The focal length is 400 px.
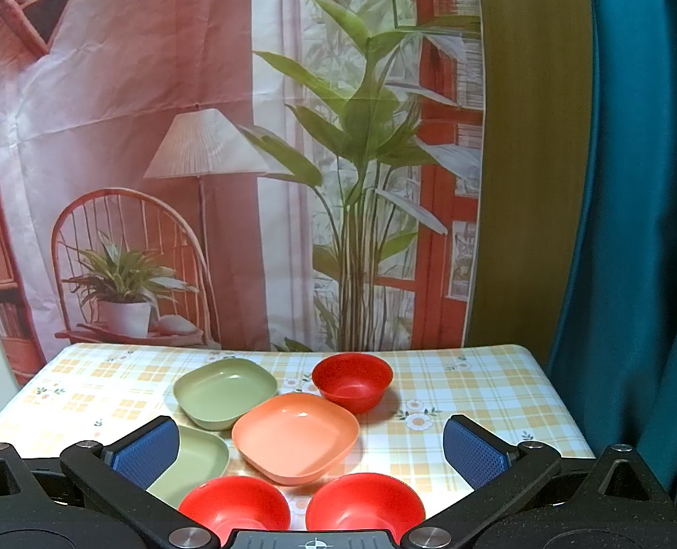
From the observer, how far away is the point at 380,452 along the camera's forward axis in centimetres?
49.3

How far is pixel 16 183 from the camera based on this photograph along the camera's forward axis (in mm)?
724

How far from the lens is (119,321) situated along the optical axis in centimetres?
83.5

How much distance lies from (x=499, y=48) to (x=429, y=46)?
0.507ft

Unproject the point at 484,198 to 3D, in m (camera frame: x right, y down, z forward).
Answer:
(0.264, -0.142, 0.701)

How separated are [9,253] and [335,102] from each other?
86.8 cm

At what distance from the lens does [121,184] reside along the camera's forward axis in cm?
72.0

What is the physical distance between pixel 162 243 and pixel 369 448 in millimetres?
557

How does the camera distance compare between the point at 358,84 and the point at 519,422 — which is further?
the point at 358,84

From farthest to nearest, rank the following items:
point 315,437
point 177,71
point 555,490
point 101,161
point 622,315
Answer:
point 101,161 > point 177,71 > point 315,437 > point 622,315 > point 555,490

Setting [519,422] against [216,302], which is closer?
[519,422]

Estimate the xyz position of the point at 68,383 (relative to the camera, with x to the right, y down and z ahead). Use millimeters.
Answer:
(-501, 191, 618)

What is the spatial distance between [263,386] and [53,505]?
58.0cm

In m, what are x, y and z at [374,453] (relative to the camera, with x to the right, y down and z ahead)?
(0.049, 0.230, 0.490)

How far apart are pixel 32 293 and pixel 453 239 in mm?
994

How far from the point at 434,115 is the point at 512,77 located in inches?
7.72

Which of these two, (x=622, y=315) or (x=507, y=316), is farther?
(x=507, y=316)

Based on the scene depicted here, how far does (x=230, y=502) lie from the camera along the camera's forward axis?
1.247ft

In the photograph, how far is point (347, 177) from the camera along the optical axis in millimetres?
699

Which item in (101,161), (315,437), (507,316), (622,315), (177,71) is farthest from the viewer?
(507,316)

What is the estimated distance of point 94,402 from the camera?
57.4 cm

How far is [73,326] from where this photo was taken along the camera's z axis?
857 millimetres

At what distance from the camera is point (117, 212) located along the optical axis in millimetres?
742
